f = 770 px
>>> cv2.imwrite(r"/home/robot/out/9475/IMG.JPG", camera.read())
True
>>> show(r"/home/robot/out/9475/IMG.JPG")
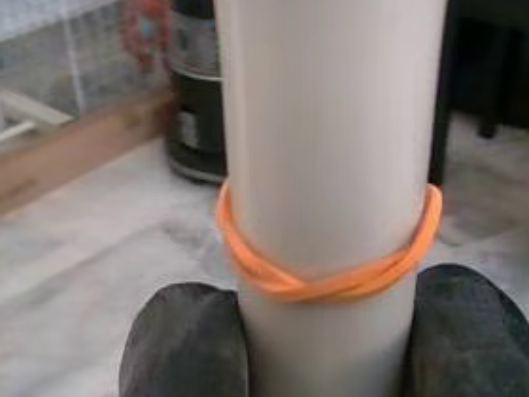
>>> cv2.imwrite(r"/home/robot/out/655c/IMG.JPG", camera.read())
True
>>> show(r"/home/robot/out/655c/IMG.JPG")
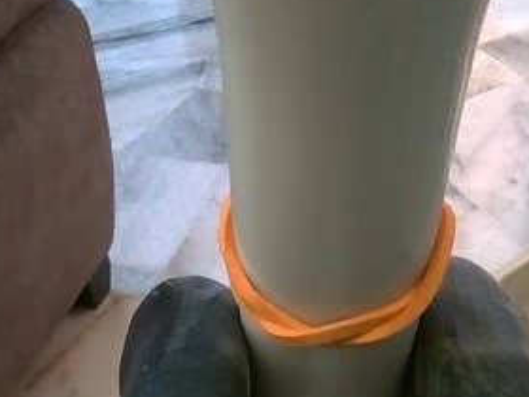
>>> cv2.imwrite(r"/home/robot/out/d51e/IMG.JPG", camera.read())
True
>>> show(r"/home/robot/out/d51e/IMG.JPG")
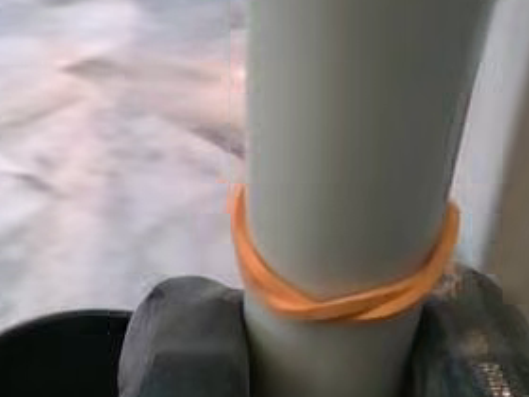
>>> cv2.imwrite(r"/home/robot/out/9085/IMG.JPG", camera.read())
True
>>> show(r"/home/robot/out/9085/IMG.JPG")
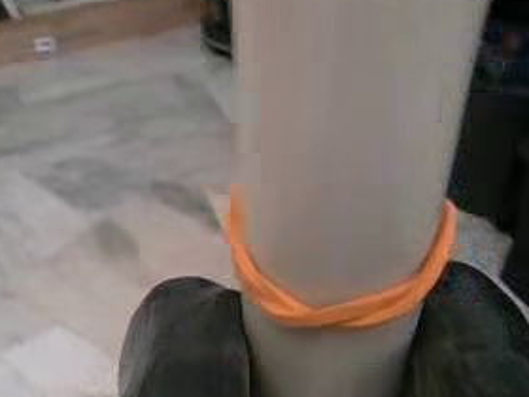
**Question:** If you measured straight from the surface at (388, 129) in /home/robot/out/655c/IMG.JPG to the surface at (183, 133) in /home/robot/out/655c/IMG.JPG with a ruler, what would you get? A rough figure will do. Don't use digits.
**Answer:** fifty-seven inches

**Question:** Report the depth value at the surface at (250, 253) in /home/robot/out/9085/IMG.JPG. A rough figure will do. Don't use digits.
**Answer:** three inches

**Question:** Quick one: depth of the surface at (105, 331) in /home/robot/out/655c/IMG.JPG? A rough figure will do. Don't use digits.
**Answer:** forty-three inches

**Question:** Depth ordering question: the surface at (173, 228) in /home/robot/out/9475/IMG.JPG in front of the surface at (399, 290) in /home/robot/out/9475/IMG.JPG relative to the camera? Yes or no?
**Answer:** no

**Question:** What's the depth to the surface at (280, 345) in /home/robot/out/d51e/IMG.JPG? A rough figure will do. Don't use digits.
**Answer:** three inches

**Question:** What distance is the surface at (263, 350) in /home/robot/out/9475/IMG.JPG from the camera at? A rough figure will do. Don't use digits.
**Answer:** three inches

